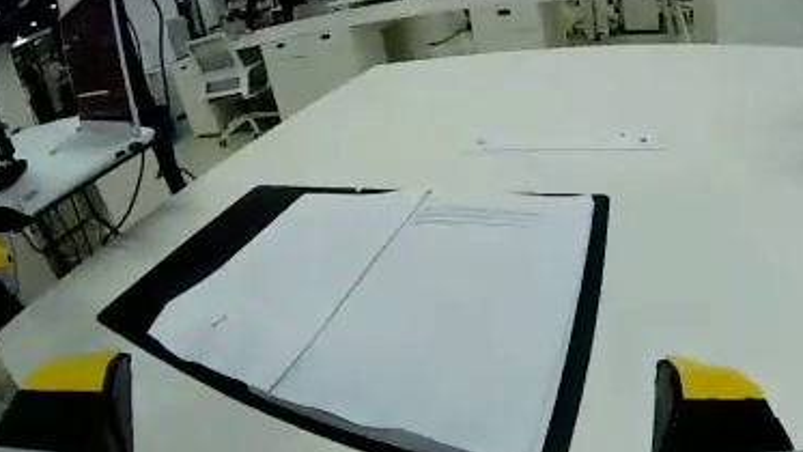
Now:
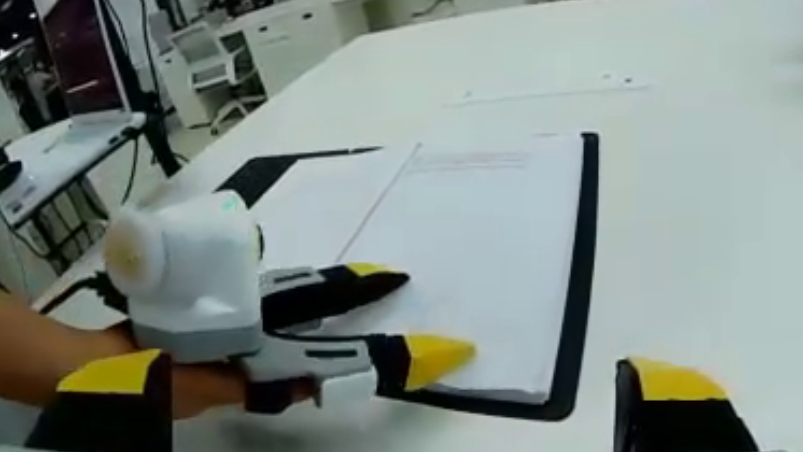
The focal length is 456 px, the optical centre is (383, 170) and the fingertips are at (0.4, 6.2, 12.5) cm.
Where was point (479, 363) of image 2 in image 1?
[467, 430]
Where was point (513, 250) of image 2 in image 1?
[513, 315]
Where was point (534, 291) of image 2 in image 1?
[531, 360]
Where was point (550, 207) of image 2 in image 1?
[554, 271]
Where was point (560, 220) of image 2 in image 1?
[564, 285]
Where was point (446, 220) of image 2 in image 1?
[449, 276]
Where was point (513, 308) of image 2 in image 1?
[508, 376]
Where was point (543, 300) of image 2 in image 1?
[539, 369]
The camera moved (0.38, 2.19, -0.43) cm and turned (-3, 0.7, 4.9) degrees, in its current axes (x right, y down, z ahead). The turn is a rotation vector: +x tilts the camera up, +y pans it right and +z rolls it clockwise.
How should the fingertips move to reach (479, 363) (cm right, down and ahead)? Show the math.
Match in image 1: (467, 430)
Lens distortion: too large to triangulate
Estimated depth ~ 24.3 cm
Right of the camera ~ 5.5 cm
Down from the camera ~ 11.2 cm
From the fingertips = (right, down, depth) - fingertips = (5.5, 11.2, 24.3) - (0.4, 6.2, 12.5) = (5.1, 5.0, 11.8) cm
Between the fingers? no
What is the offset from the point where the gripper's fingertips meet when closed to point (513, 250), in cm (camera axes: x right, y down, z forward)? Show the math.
Match in image 1: (513, 315)
Lens distortion: too large to triangulate
Estimated depth ~ 31.8 cm
Right of the camera ~ 9.4 cm
Down from the camera ~ 5.9 cm
From the fingertips = (right, down, depth) - fingertips = (9.4, 5.9, 31.8) - (0.4, 6.2, 12.5) = (9.0, -0.3, 19.3) cm
Between the fingers? no
